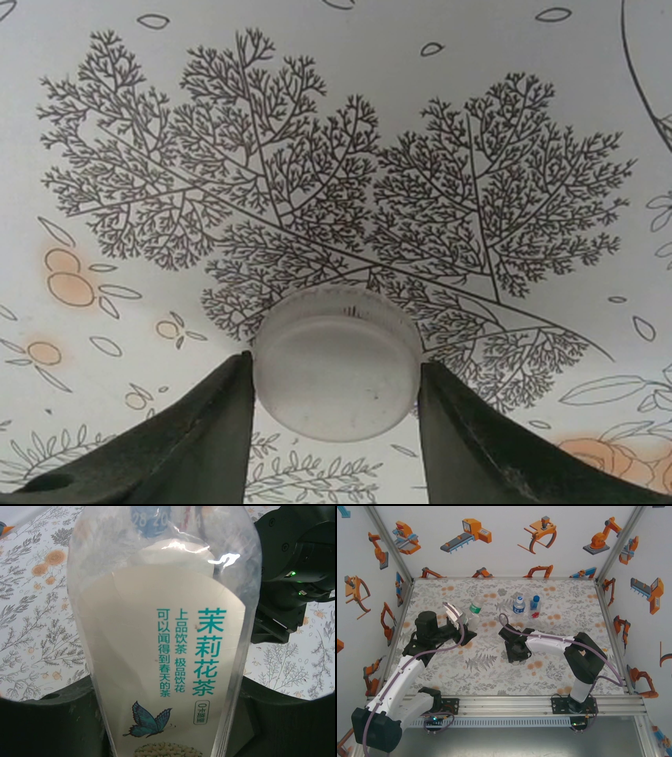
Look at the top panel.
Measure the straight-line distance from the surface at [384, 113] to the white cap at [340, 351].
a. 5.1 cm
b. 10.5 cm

a

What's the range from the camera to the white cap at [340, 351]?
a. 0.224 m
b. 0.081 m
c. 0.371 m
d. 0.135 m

d

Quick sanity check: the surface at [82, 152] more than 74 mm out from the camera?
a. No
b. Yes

b

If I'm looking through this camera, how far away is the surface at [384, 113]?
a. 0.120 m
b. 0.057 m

a

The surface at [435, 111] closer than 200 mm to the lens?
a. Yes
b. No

a

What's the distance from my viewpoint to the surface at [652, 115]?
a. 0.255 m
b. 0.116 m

b

